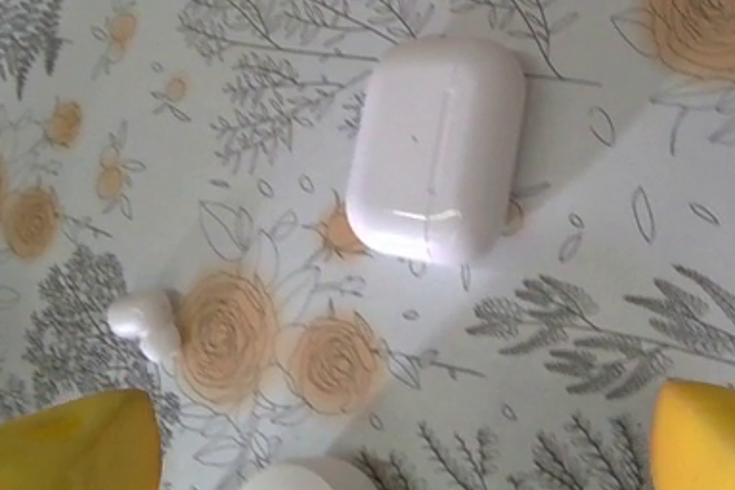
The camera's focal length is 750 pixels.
### Ignore everything else; how wide is the squarish case seen at (435, 146)? I need it in inches.
~1.7 inches.

### Estimate how far from the lens the squarish case seen at (435, 146) is. I need it in inches.
~7.4 inches.

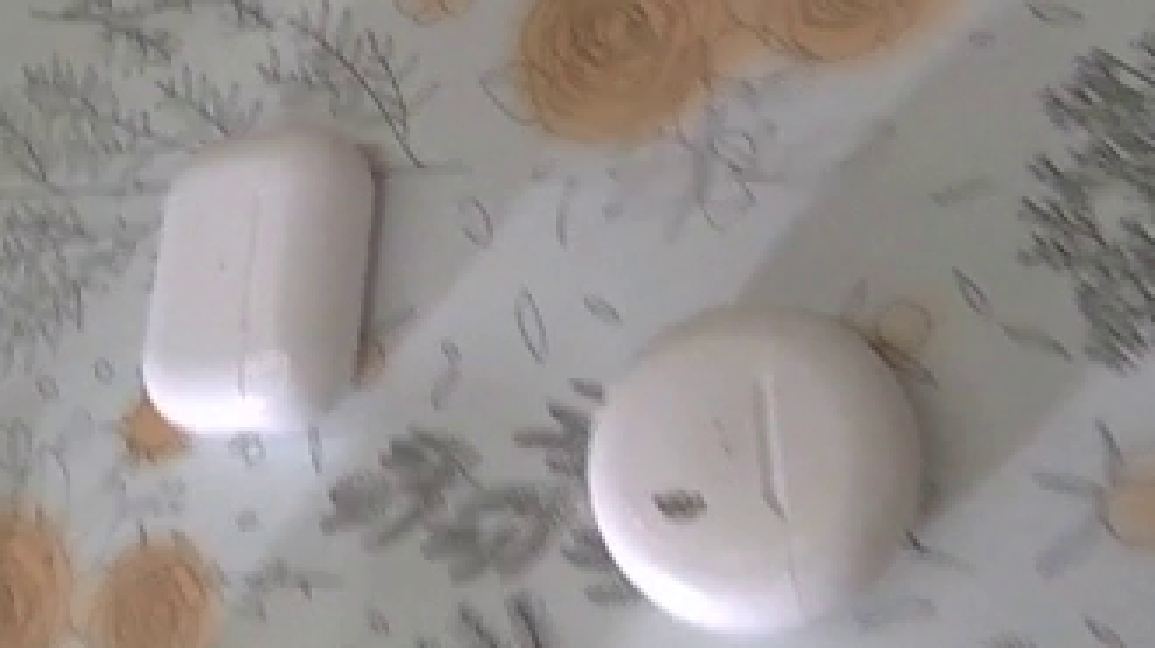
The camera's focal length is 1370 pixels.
### Ignore everything else; how wide is the round case seen at (754, 467)? I need it in inches.
~1.9 inches.

### Estimate how far from the lens the round case seen at (754, 467) is. I need it in inches.
~7.7 inches.

